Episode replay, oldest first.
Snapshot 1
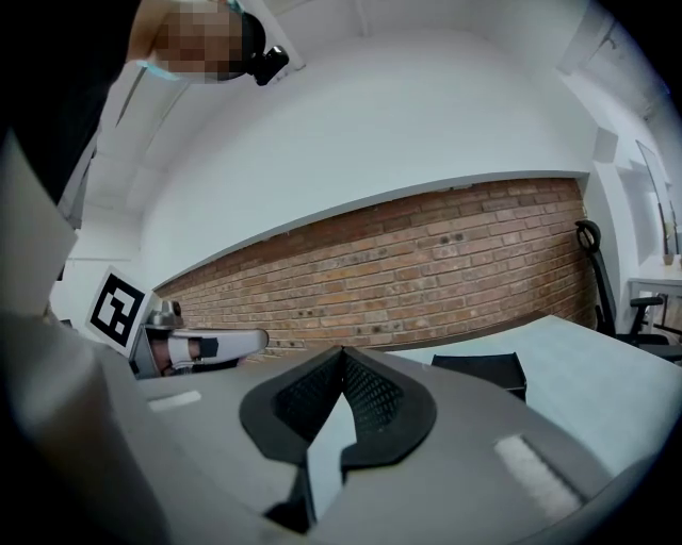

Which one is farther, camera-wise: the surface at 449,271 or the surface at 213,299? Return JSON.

{"answer": "surface at 213,299"}

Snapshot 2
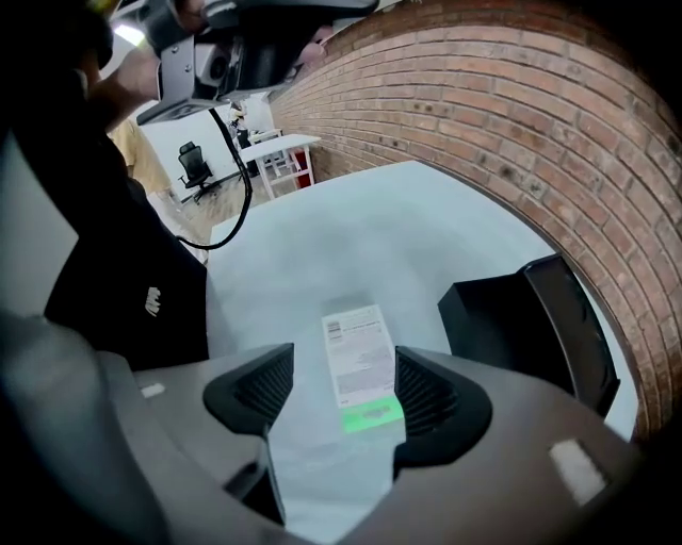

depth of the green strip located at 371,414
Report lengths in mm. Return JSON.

{"answer_mm": 133}

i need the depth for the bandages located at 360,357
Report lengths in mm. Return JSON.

{"answer_mm": 173}

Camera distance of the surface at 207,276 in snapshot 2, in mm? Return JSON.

{"answer_mm": 266}

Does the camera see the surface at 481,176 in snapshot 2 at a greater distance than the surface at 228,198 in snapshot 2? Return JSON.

{"answer": false}

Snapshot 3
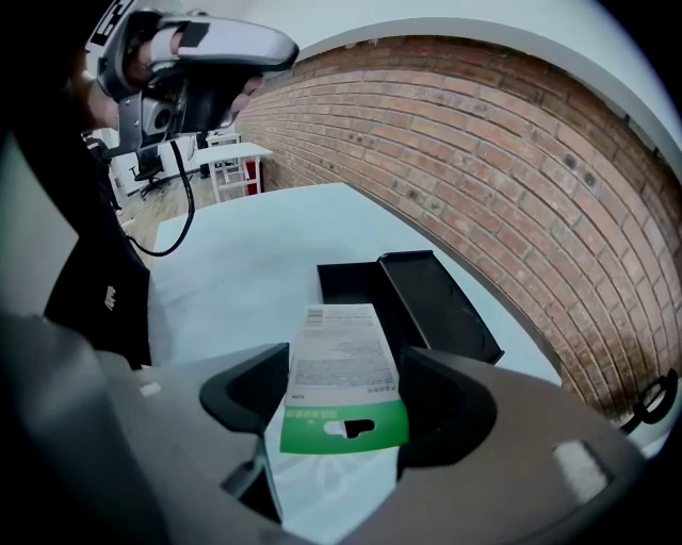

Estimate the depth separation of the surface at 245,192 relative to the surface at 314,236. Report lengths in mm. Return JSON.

{"answer_mm": 1270}

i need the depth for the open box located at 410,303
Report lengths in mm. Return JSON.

{"answer_mm": 227}

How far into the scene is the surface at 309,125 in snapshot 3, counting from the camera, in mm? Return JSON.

{"answer_mm": 787}

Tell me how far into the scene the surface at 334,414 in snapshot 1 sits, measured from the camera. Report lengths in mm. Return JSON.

{"answer_mm": 348}

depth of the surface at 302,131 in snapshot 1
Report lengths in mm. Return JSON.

{"answer_mm": 689}

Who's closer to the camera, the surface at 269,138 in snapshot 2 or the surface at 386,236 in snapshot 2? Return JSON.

{"answer": "surface at 386,236 in snapshot 2"}

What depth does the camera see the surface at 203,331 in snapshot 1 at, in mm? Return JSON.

{"answer_mm": 116}

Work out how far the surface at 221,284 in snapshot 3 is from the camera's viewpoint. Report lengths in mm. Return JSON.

{"answer_mm": 254}

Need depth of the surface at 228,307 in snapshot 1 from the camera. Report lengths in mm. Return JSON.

{"answer_mm": 1042}

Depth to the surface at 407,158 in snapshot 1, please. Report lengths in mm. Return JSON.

{"answer_mm": 555}

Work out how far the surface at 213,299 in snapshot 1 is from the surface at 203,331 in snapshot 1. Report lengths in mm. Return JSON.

{"answer_mm": 1390}

